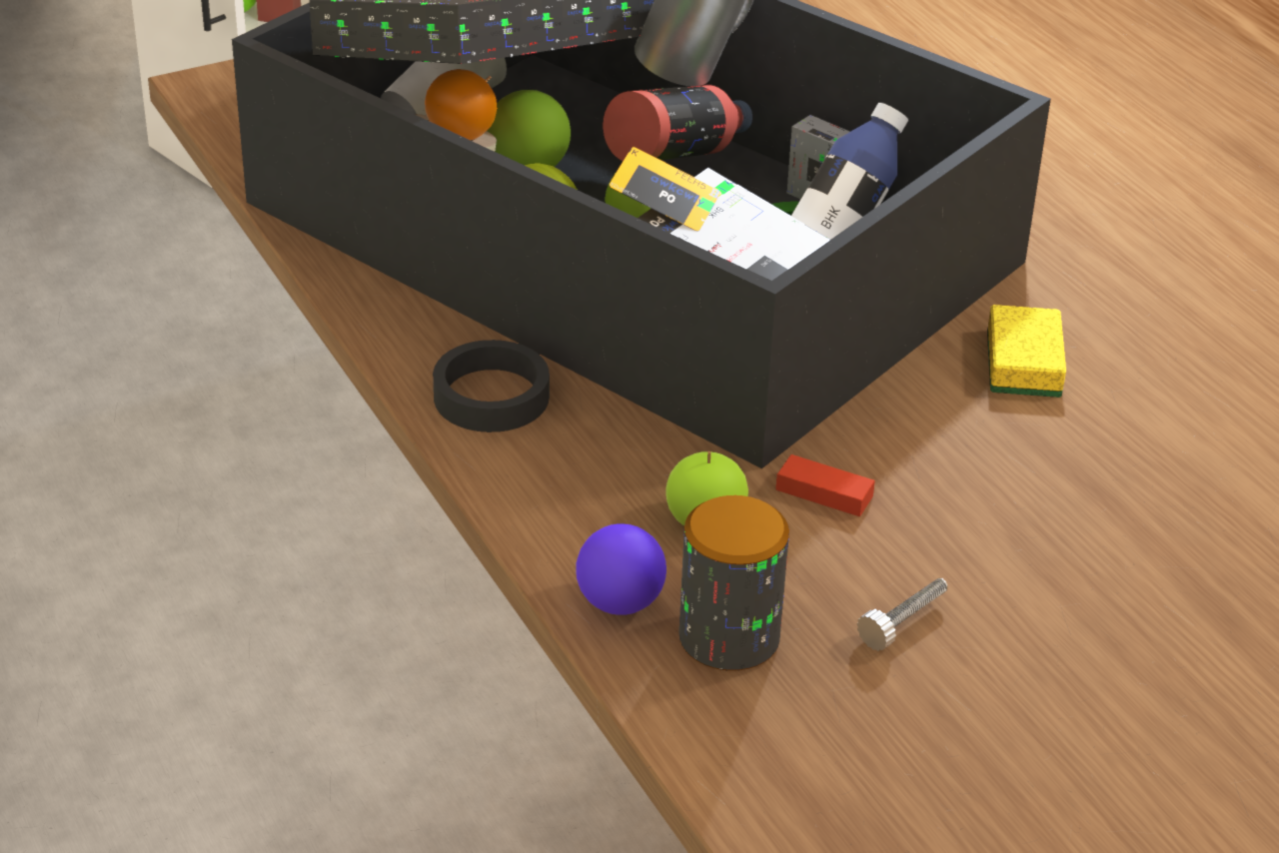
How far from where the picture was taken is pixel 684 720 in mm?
1616

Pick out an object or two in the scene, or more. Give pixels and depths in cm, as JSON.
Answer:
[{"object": "card", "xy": [664, 189], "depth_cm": 195.3}, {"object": "bottle", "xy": [853, 175], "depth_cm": 196.7}]

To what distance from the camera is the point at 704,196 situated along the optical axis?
1.961 m

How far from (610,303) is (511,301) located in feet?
0.388

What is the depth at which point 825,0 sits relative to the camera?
2489 mm

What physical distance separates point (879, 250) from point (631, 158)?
9.75 inches

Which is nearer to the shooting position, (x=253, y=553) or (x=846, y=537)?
(x=846, y=537)

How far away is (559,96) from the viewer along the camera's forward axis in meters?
2.303

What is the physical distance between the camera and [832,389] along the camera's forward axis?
6.183ft

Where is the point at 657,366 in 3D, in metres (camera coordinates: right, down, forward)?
(0.015, -0.049, 1.866)

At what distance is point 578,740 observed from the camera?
260.4cm

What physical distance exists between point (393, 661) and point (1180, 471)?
1.139 m

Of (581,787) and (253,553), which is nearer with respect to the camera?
(581,787)

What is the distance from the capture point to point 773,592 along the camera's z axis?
162.1cm

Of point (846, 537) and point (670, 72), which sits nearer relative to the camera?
point (846, 537)

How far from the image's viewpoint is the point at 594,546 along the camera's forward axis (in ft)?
5.480

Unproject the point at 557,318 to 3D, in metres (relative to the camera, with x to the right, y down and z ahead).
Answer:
(-0.069, -0.091, 1.921)

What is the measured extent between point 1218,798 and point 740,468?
47.0 centimetres
